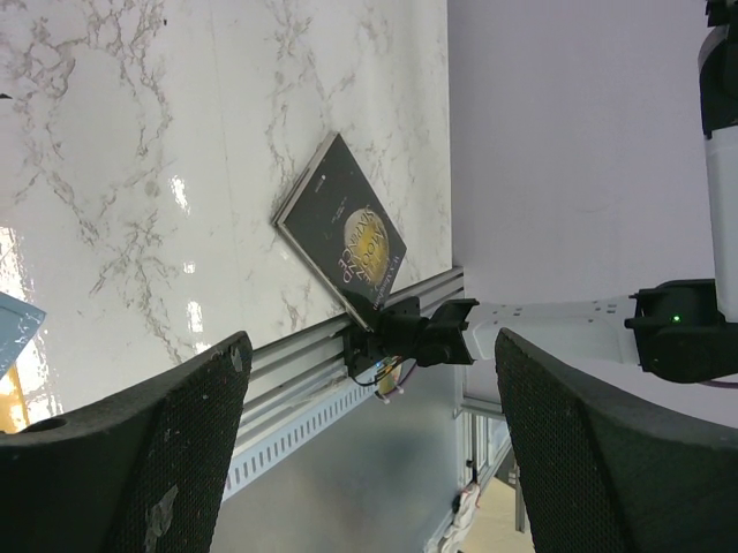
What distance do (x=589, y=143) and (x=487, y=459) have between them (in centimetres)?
78.9

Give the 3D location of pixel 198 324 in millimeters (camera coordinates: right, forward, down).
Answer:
(-163, 416, 43)

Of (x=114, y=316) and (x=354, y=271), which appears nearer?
(x=114, y=316)

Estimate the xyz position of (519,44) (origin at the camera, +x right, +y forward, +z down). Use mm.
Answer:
(249, 778, -406)

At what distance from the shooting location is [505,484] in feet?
4.68

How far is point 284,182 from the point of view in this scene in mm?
494

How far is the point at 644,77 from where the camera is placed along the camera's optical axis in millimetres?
692

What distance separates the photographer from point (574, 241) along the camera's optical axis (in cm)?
79.8

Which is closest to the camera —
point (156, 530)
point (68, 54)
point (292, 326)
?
point (156, 530)

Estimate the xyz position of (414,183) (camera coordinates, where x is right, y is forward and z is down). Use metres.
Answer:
(0.063, 0.736, -0.153)

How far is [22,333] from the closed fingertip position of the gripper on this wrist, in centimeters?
23.7

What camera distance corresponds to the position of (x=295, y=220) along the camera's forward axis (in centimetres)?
48.4

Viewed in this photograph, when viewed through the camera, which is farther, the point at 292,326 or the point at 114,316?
the point at 292,326

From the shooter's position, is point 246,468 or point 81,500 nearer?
point 81,500

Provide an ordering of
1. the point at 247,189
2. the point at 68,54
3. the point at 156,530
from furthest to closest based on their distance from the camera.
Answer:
the point at 247,189 > the point at 68,54 > the point at 156,530

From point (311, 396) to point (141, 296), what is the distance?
25.2cm

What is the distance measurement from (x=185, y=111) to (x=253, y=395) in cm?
28.6

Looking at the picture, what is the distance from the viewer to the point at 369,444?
67.0 cm

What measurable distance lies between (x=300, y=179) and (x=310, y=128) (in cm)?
6.3

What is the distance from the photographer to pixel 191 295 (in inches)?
16.05

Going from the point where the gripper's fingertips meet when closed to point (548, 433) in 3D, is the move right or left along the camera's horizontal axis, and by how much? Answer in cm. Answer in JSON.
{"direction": "right", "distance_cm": 3.9}

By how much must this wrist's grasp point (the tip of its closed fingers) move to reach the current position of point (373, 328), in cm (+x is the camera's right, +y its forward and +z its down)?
(-0.2, 47.1, 5.1)

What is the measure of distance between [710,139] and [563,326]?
8.92 inches

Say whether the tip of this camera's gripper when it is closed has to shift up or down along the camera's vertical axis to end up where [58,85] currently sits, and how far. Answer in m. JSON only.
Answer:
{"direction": "up", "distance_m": 0.151}

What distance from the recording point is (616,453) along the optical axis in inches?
2.71

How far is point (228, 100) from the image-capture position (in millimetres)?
425

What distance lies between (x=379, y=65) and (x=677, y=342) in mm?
499
